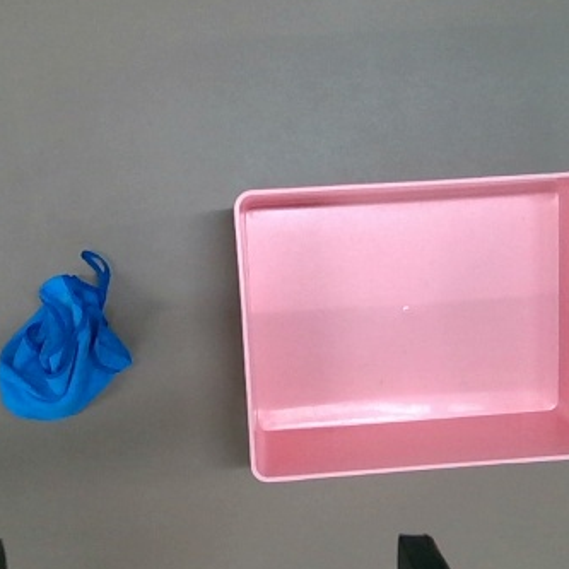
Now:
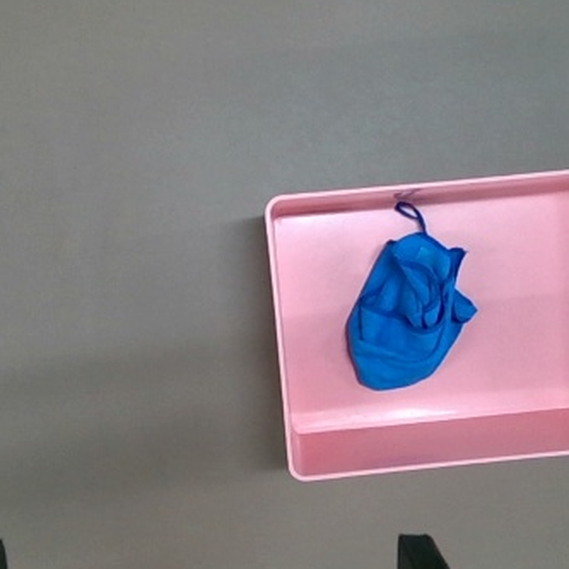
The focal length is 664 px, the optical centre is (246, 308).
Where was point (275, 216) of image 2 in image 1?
[246, 209]
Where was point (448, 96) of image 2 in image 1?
[428, 91]
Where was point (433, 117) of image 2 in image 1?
[411, 112]
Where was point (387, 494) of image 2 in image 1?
[351, 494]
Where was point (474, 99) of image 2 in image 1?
[454, 96]
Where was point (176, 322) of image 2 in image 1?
[142, 314]
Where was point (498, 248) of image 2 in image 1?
[473, 249]
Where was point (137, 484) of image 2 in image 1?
[98, 478]
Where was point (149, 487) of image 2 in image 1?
[110, 481]
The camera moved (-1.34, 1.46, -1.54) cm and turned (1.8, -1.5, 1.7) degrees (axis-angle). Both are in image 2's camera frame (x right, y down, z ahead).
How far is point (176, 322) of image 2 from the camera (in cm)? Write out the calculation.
Same point in image 1: (142, 314)
Lens distortion: small
With the camera's turn undone = (142, 314) rotated by (-1.8, 1.5, -1.7) degrees = (160, 338)
Parallax in x = 160 - 176 = -16 px
Pixels from centre = 160 - 246 = -86 px
Depth = (focal length * move right - pixels from centre * move ahead) / parallax = (664 * (-1.34) - (-86) * (-1.54)) / (-16) = (-889.76 - 132.44) / (-16) = -1022.2 / (-16) = 63.9 cm
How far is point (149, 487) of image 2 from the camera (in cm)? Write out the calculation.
Same point in image 1: (110, 481)
Lens distortion: small
With the camera's turn undone = (110, 481) rotated by (-1.8, 1.5, -1.7) degrees = (132, 506)
Parallax in y = 506 - 487 = 19 px
Pixels from centre = 506 - 308 = 198 px
Depth = (focal length * move down - pixels from centre * move ahead) / parallax = (664 * 1.46 - 198 * (-1.54)) / 19 = (969.44 - (-304.92)) / 19 = 1274.36 / 19 = 67.1 cm
